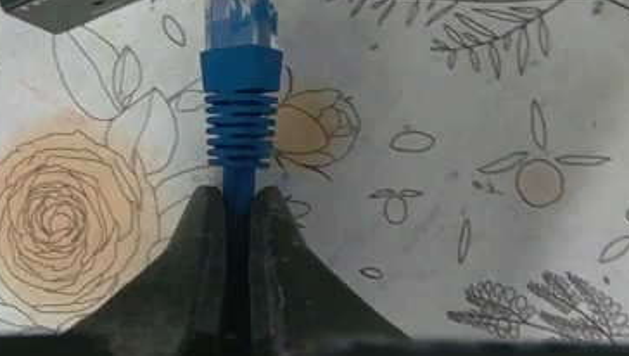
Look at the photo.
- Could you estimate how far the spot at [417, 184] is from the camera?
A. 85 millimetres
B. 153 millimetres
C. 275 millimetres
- B. 153 millimetres
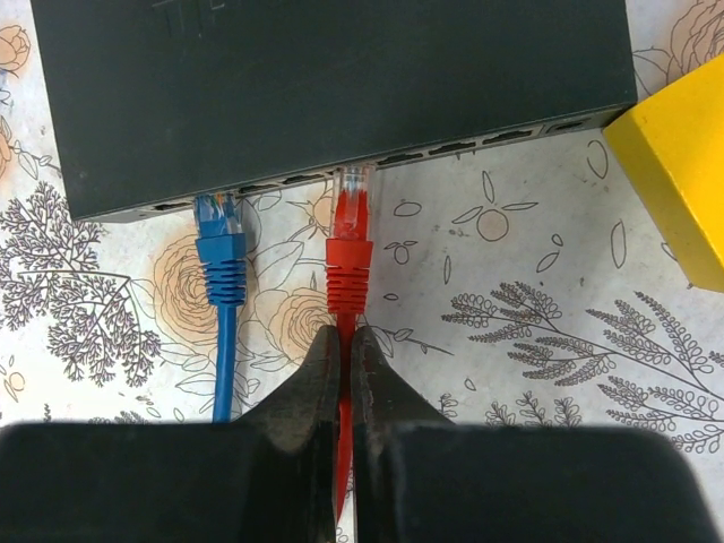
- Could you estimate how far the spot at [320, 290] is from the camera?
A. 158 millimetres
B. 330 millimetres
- A. 158 millimetres
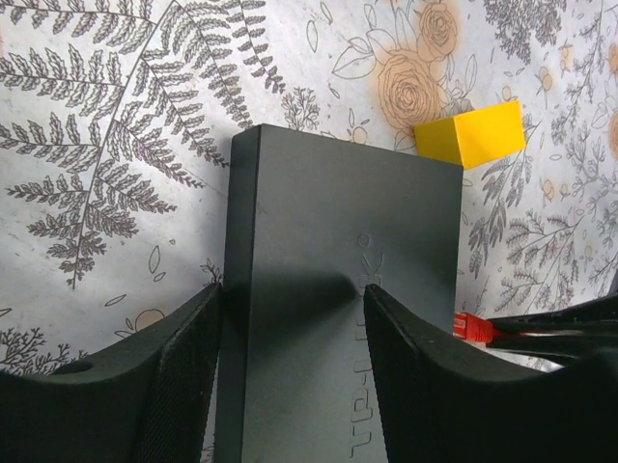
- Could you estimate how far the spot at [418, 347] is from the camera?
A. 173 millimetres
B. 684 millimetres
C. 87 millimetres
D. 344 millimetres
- C. 87 millimetres
